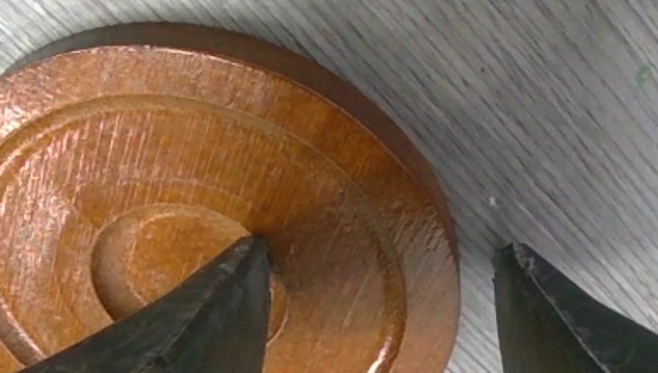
Question: Estimate depth: the spot at (374, 101). I need it in cm. A rough figure will do. Don't use digits.
Answer: thirteen centimetres

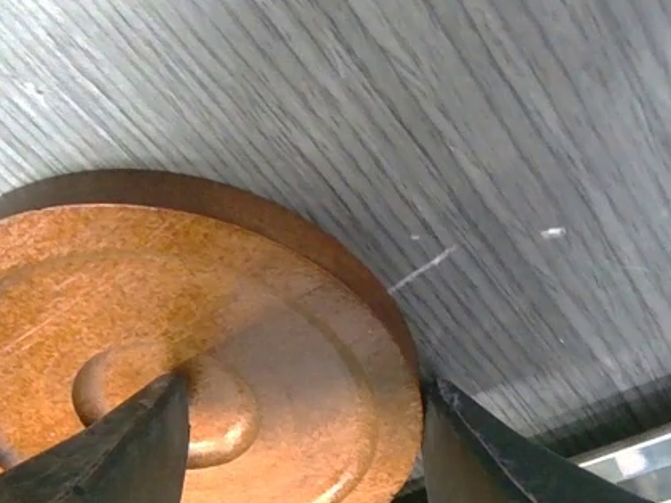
Question: Estimate depth: the spot at (412, 148). I need it in cm. A rough figure will do. Don't use digits.
Answer: twelve centimetres

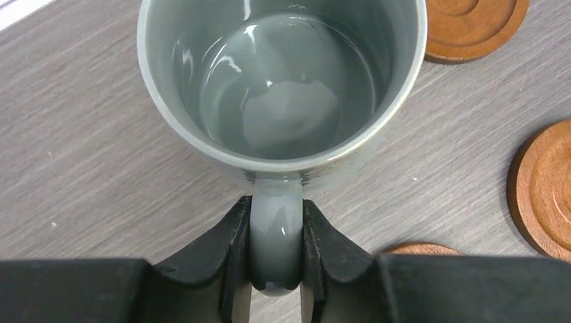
Question: Estimate depth: the spot at (401, 154). I need it in cm. A rough figure will do. Don't use digits.
Answer: twenty-six centimetres

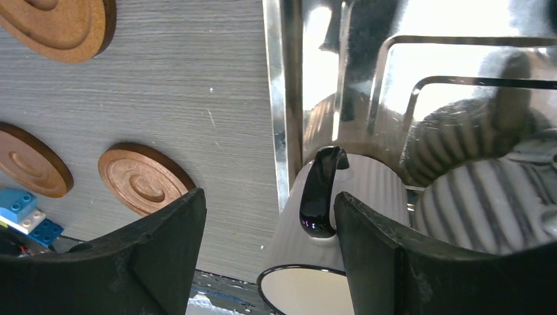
Question: Estimate depth: the spot at (56, 88). I need it in cm. A rough figure will do. Don't use digits.
Answer: twenty-five centimetres

